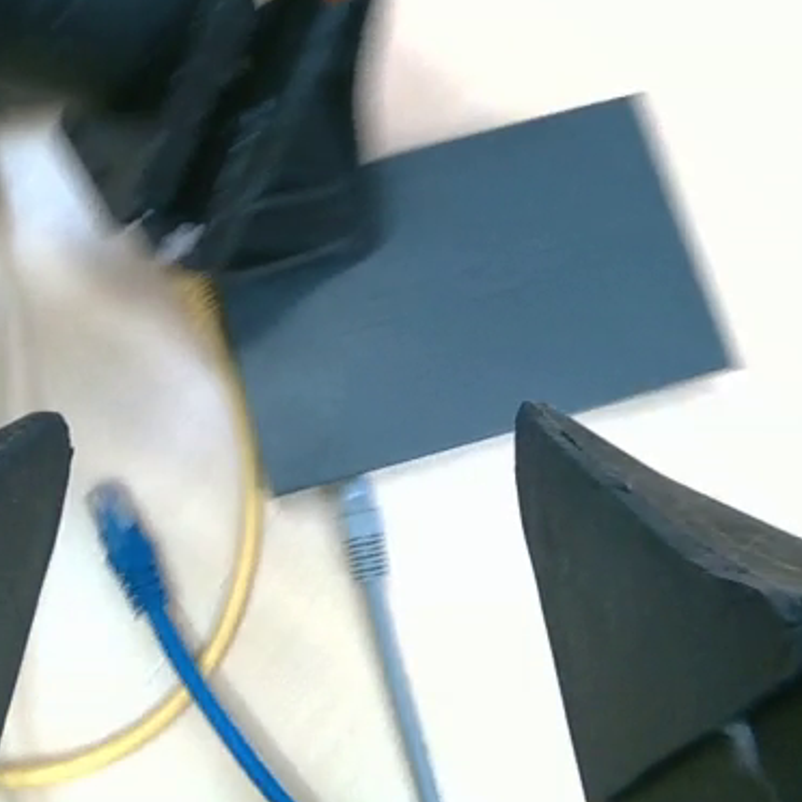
Which direction would be a mistaken instruction for sliding from the loose blue plug at <123, 550> over to the grey plug at <365, 533> in this image, left or right? Left.
If the camera image were flipped horizontally, on which side of the loose blue plug at <123, 550> would the switch at <488, 292> appear, right or left? Left.
If the column index for the switch at <488, 292> were accidentally copied from the grey plug at <365, 533>, would it be too large or too small, with columns numbered left to right? Too small.
